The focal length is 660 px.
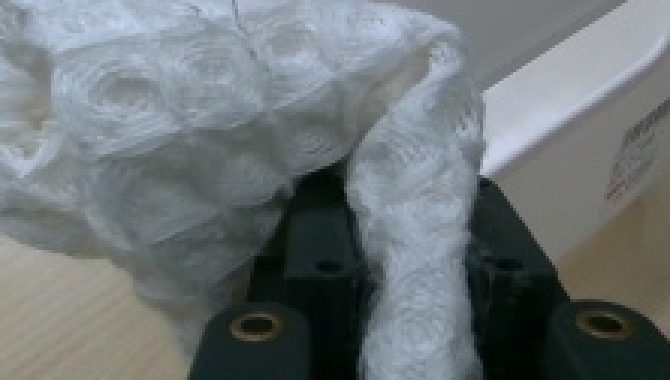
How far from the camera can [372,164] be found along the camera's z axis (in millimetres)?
92

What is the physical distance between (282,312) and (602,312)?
36 millimetres

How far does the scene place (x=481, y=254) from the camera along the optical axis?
0.083 meters

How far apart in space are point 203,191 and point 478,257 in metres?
0.037

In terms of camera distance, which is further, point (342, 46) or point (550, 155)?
point (550, 155)

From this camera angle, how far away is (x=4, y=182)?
89mm

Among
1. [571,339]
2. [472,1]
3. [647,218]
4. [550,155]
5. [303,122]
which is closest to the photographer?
[571,339]

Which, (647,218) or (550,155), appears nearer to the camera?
(550,155)

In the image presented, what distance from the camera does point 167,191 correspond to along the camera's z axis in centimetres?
8.7

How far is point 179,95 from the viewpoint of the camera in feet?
0.277

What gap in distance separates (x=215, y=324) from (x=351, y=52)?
0.041 metres

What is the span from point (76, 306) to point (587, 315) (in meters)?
0.230

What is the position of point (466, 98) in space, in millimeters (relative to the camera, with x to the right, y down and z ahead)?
(19, -13, 95)

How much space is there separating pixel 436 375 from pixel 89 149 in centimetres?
5.1

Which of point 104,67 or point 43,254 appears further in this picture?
point 43,254

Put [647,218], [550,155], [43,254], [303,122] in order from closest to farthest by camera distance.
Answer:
[303,122]
[550,155]
[647,218]
[43,254]

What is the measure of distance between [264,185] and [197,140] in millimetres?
12

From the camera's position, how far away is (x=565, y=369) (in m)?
0.067

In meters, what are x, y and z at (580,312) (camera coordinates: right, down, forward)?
(0.027, 0.014, 0.073)

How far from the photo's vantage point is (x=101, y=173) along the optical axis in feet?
0.275

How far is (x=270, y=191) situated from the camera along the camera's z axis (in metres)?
0.092

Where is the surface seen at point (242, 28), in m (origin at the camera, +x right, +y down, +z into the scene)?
(-0.012, -0.022, 0.089)

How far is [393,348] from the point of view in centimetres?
7.6
